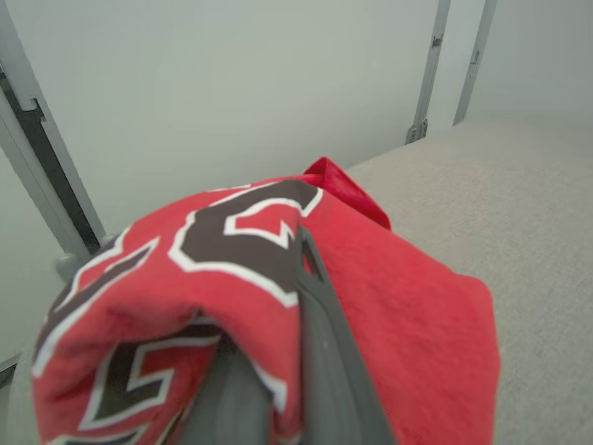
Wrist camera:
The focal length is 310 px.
Please report the distance between the lens and the spot at pixel (2, 172). Answer in inches. Round it. Reply in plain English. Maybe 17 inches.
How far off is the spot at pixel (199, 134) from the spot at pixel (2, 172) in inches? Round it. Reply in plain English. ~13 inches
What's the camera depth reading for the spot at pixel (199, 134) in inches? Round it. Reply in plain English. 24 inches, roughly.
In this picture, how far from the camera is the spot at pixel (462, 248) in inches? Round it. Reply in plain English. Looks like 13 inches.
How far does the spot at pixel (471, 133) sit from the spot at pixel (450, 99) in inches? Round it. Reply in plain English. About 16 inches apart.
Range to the spot at pixel (47, 133) in inches? Round it. Reply in plain English. Depth: 17 inches.
